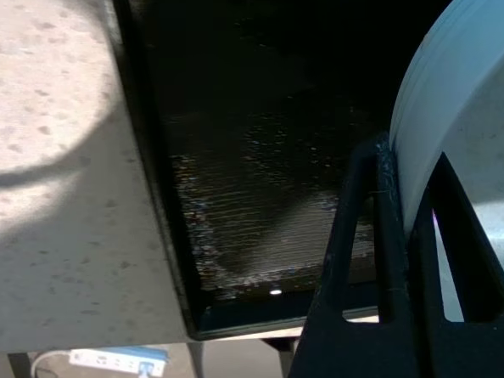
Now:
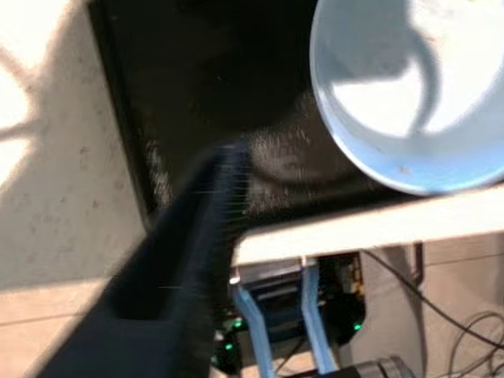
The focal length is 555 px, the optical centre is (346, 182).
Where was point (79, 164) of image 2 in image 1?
[105, 219]
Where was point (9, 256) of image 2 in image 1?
[24, 317]
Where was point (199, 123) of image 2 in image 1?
[255, 178]
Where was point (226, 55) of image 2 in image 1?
[295, 95]
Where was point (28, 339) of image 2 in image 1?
hidden
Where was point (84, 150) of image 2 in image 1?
[112, 203]
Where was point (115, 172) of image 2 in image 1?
[149, 230]
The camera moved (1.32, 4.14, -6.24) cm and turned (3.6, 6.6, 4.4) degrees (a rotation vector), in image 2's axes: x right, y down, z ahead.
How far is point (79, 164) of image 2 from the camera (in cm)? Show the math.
Same point in image 1: (105, 219)
Lens distortion: small
With the camera's turn undone = (105, 219) rotated by (-3.6, -6.6, -4.4) degrees = (28, 280)
Parallax in y = 280 - 164 = 116 px
Pixels from centre = 280 - 182 = 98 px
Depth = (focal length * move down - pixels from centre * move ahead) / parallax = (555 * 4.14 - 98 * (-6.24)) / 116 = (2297.7 - (-611.52)) / 116 = 2909.22 / 116 = 25.1 cm
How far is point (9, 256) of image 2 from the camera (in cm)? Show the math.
Same point in image 1: (24, 317)
Lens distortion: small
With the camera's turn undone = (24, 317) rotated by (-3.6, -6.6, -4.4) degrees = (-61, 396)
Parallax in y = 396 - 256 = 140 px
Pixels from centre = 396 - 182 = 214 px
Depth = (focal length * move down - pixels from centre * move ahead) / parallax = (555 * 4.14 - 214 * (-6.24)) / 140 = (2297.7 - (-1335.36)) / 140 = 3633.06 / 140 = 26.0 cm
